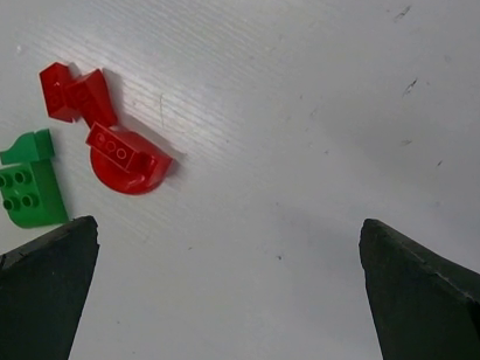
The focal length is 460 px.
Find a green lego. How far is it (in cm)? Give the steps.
Pixel: (29, 193)
Endpoints: (21, 163), (40, 226)
Size in the image = √((40 - 21)² + (226 - 163)²) = 66 px
Real size ≈ 4.4 cm
Distance = focal length · real size / size in the image = 460 · 4.4 / 66 = 30.7 cm
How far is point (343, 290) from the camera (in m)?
0.271
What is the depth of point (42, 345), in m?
0.110
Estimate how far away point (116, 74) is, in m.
0.281
